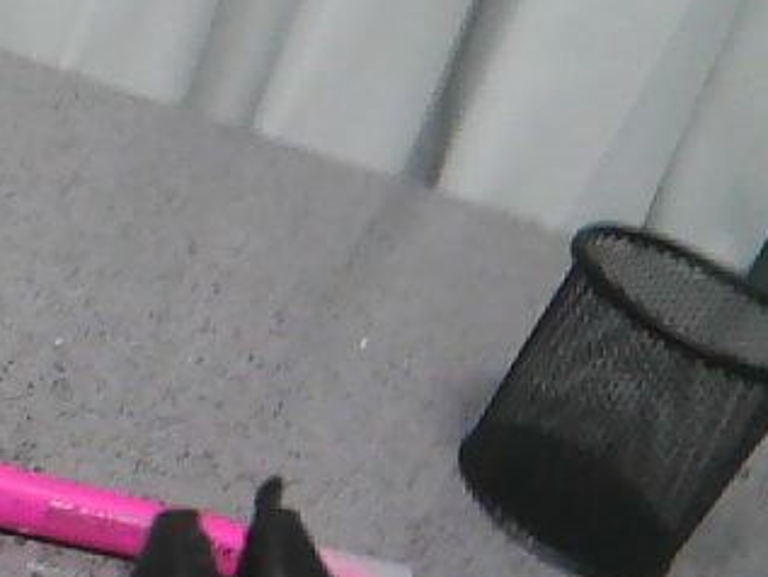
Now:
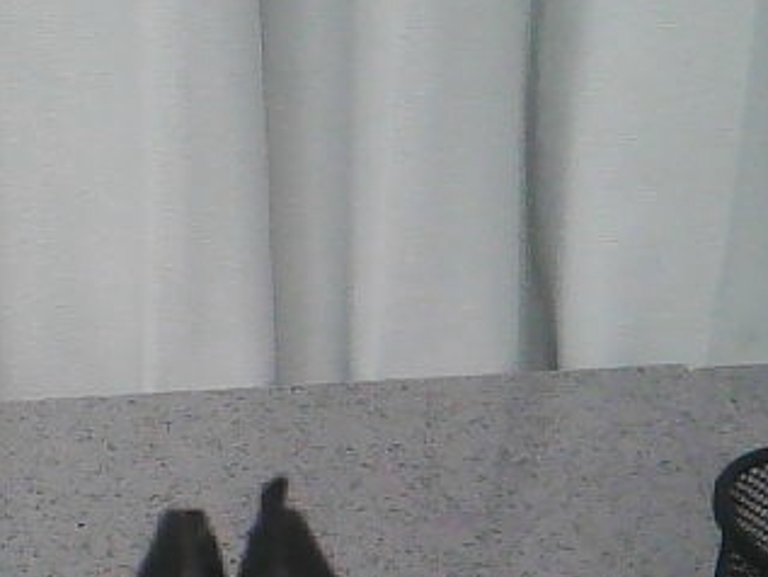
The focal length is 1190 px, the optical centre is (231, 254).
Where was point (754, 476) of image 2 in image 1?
[608, 236]
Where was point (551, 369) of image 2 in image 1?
[429, 184]
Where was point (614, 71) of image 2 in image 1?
out of view
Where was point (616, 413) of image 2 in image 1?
[474, 234]
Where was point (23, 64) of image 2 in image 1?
out of view
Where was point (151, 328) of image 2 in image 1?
[89, 5]
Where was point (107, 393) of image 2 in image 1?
[23, 58]
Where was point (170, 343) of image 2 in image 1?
[102, 27]
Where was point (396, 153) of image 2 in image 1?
out of view
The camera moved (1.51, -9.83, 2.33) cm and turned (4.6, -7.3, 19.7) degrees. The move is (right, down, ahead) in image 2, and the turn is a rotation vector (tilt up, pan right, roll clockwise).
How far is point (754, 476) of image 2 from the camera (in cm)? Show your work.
In image 1: (608, 236)
Lens distortion: small
Corrected for the turn = (608, 236) rotated by (-4.6, 7.3, -19.7) degrees = (765, 173)
Disparity in y = 173 - 476 = -303 px
Pixels from centre = 173 - 254 = -81 px
Depth = (focal length * move down - pixels from centre * move ahead) / disparity = (1190 * (-9.83) - (-81) * 2.33) / (-303) = (-11697.7 - (-188.73)) / (-303) = -11508.97 / (-303) = 38.0 cm
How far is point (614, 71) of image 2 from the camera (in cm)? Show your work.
In image 1: out of view, so can't triangulate
Depth ~ 58.3 cm
